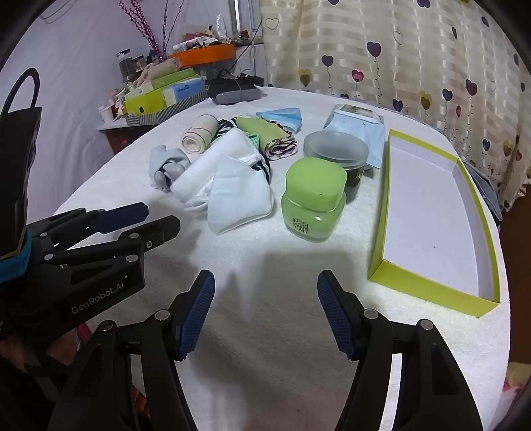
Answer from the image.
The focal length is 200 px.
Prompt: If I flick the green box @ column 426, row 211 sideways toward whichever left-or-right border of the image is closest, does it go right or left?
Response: Right.

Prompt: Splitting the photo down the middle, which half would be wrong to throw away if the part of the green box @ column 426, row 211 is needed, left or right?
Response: Right.

